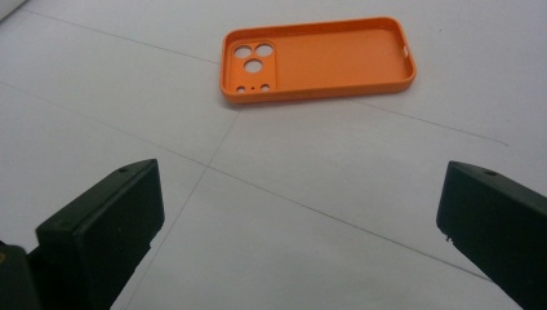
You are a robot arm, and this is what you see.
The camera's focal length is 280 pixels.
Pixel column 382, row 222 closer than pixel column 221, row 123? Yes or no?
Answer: Yes.
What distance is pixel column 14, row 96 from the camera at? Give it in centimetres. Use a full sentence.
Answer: Seen from the camera, pixel column 14, row 96 lies at a depth of 26.8 centimeters.
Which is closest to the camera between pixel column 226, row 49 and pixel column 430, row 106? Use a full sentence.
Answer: Between pixel column 226, row 49 and pixel column 430, row 106, the one that comes first in depth is pixel column 430, row 106.
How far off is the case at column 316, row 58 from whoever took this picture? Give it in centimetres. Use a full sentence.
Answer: From the lens, the case at column 316, row 58 is about 24.3 centimeters away.
